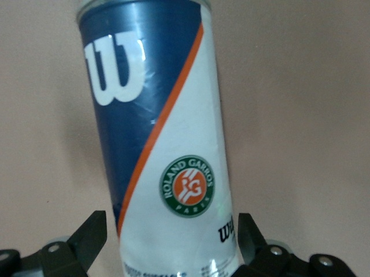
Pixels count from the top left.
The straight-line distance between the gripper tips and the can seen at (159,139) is 8.9 centimetres.
